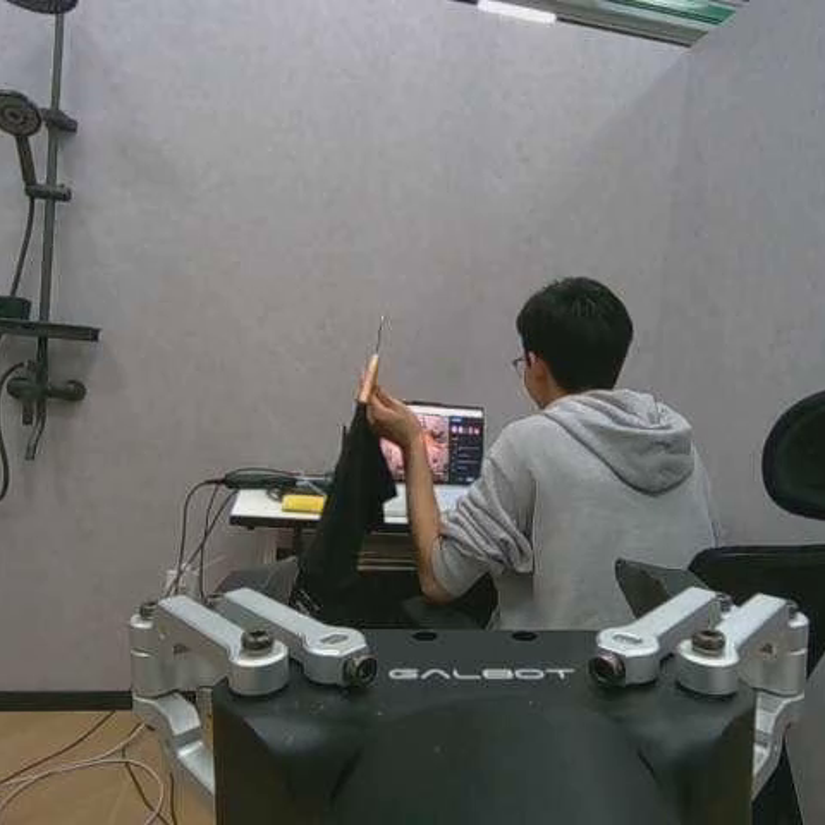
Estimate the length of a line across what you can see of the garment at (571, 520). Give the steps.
Real size: about 40.2 cm
Edge pixels: (496, 590), (683, 419)
Apparent size = sqrt((683 - 496)^2 + (590 - 419)^2) = 253 px
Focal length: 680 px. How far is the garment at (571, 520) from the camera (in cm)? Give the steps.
Distance from the camera = focal length * real size / apparent size = 680 * 40.2 / 253 = 108.0 cm
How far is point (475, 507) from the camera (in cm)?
106.1
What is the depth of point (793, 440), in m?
0.766
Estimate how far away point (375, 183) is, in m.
1.974
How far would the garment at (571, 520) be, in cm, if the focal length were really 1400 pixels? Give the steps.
Distance from the camera = focal length * real size / apparent size = 1400 * 40.2 / 253 = 222.5 cm
